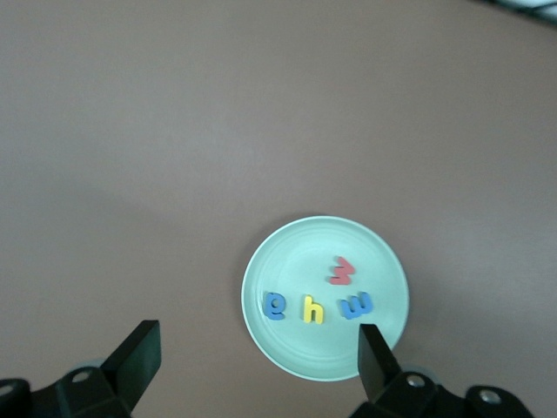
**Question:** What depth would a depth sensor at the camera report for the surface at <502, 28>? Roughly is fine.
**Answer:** 417 millimeters

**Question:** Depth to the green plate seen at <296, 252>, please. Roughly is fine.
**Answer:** 432 millimeters

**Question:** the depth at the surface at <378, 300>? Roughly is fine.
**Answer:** 420 millimeters

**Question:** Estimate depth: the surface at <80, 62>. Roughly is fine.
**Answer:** 460 millimeters

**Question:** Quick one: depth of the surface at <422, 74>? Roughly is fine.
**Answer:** 425 millimeters

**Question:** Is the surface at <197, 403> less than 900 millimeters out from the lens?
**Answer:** yep

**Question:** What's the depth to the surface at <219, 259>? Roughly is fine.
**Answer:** 444 millimeters

